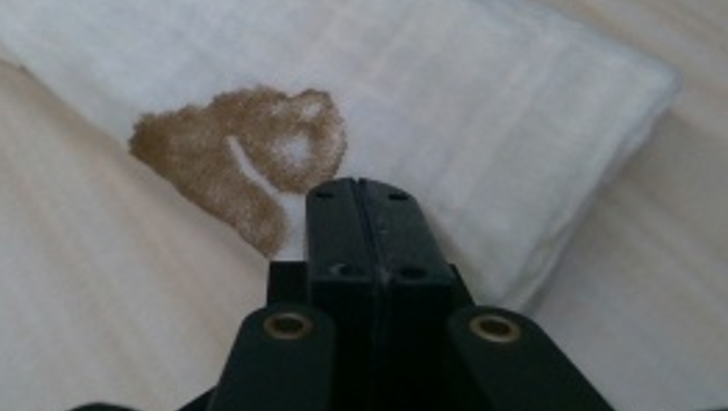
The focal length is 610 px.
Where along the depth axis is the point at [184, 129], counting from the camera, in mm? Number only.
119
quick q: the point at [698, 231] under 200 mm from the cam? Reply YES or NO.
YES
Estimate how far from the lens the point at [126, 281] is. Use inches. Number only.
4.5
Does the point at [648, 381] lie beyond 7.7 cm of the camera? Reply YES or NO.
YES
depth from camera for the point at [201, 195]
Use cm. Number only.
11.9
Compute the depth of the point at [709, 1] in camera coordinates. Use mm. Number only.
145
